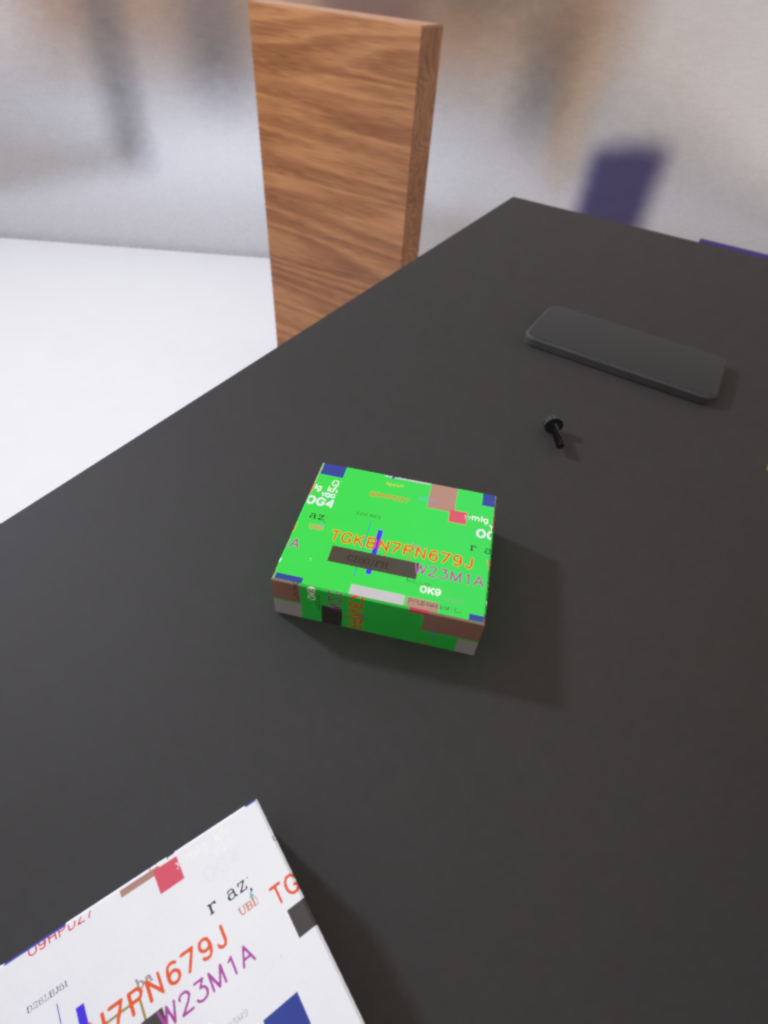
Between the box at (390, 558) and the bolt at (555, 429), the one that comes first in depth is the box.
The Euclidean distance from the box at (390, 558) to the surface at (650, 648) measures 12.4 cm.
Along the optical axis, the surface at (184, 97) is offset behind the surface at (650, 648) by 180.8 cm.
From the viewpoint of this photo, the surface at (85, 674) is 21.4 cm away.
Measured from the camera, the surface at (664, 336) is 44.7 cm away.
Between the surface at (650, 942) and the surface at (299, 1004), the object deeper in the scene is the surface at (650, 942).
